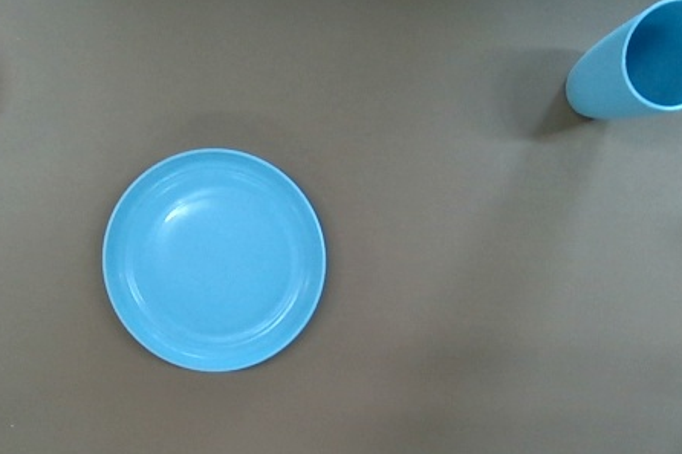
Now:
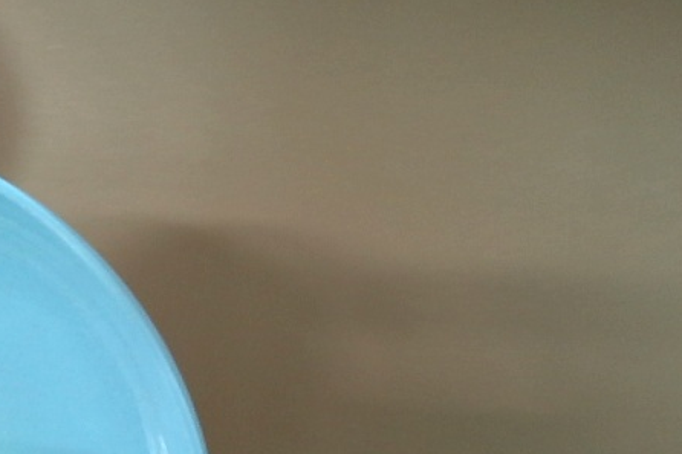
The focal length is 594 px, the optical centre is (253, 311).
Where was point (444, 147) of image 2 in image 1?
[244, 95]
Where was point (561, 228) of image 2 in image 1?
[313, 140]
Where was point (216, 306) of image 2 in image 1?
[117, 191]
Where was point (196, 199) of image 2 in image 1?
[103, 128]
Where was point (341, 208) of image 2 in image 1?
[187, 131]
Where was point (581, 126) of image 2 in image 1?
[319, 82]
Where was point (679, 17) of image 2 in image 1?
[366, 23]
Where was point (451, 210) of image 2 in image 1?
[250, 131]
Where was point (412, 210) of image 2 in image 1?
[227, 131]
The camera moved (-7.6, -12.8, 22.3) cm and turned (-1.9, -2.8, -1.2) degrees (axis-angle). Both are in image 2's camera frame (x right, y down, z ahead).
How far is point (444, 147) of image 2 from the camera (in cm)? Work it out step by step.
In image 1: (244, 95)
Lens distortion: small
Corrected for the turn = (244, 95) rotated by (1.9, 2.8, 1.2) degrees = (278, 72)
Disparity in x = 278 - 444 = -166 px
Pixels from centre = 278 - 253 = 25 px
Depth = (focal length * move right - pixels from centre * move ahead) / disparity = (594 * (-7.6) - 25 * 22.3) / (-166) = (-4514.4 - 557.5) / (-166) = -5071.9 / (-166) = 30.6 cm
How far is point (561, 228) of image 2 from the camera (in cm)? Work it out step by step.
In image 1: (313, 140)
Lens distortion: small
Corrected for the turn = (313, 140) rotated by (1.9, 2.8, 1.2) degrees = (347, 119)
Disparity in x = 347 - 561 = -214 px
Pixels from centre = 347 - 253 = 94 px
Depth = (focal length * move right - pixels from centre * move ahead) / disparity = (594 * (-7.6) - 94 * 22.3) / (-214) = (-4514.4 - 2096.2) / (-214) = -6610.6 / (-214) = 30.9 cm
